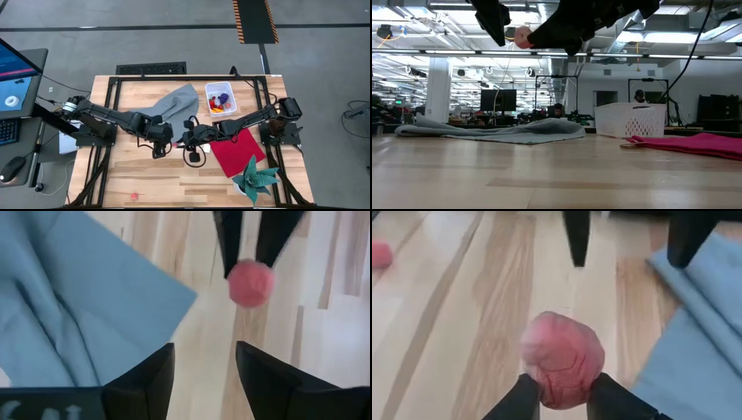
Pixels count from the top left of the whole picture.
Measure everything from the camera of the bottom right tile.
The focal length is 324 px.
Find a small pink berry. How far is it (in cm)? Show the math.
Location: (562, 359)
Opposite edges: (521, 343), (593, 379)
Size in the image = √((593 − 521)² + (379 − 343)²) = 80 px
True size ≈ 2.5 cm
Distance from the camera = focal length × true size ÷ size in the image = 324 × 2.5 ÷ 80 = 10.1 cm
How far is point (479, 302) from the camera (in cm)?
33.8
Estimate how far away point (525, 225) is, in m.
0.426
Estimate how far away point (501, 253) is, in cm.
39.0
